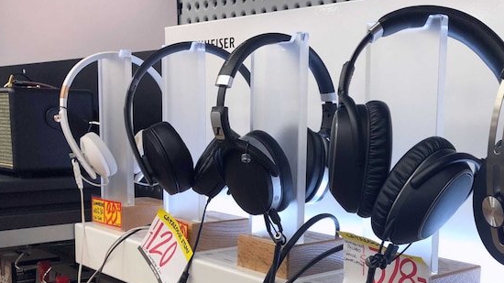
10 centimetres of clearance, enough for the white headphone at pixel (93, 141)?
=> no
Distance of the headphone display stand at pixel (292, 138) from the lens (centimeters)?
=> 85.3 centimetres
Report the longest visible dimension of the headphone display stand at pixel (292, 138). Give it in centimeters.
=> 23.7 centimetres
